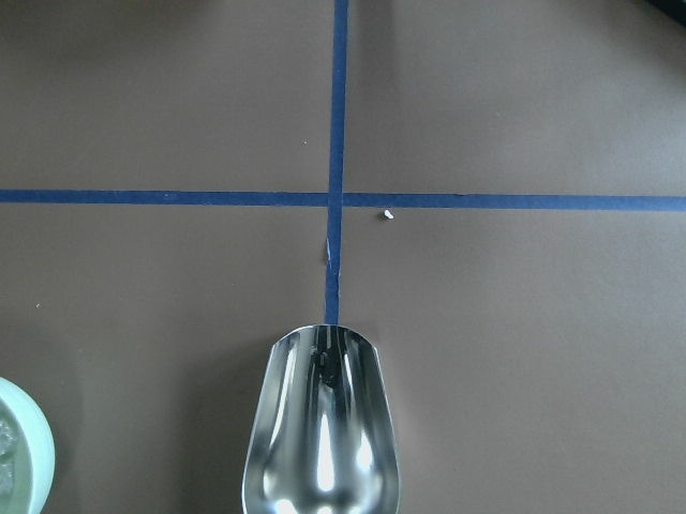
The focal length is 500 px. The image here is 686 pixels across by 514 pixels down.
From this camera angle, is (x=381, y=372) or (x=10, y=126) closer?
(x=381, y=372)

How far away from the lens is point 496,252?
350 mm

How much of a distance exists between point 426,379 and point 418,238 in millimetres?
99

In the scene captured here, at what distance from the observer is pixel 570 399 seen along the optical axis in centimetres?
34.2

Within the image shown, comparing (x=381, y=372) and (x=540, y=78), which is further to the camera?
(x=540, y=78)

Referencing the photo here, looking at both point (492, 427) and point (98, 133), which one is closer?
point (492, 427)

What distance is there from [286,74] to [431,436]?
0.279 metres

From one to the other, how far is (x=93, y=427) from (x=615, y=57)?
459mm

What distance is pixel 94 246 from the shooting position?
0.362 metres

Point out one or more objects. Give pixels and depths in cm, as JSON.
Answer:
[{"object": "scoop", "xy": [322, 450], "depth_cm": 32.0}]

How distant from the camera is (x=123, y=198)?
363mm

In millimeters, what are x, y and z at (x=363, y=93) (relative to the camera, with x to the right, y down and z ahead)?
(14, -118, 360)

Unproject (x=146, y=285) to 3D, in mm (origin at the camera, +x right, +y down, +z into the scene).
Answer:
(-143, 22, 358)

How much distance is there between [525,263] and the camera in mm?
348

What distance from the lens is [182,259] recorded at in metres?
0.358

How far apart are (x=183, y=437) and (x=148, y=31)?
0.299 meters

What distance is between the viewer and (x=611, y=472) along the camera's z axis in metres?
0.337

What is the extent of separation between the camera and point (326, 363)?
33.3 centimetres
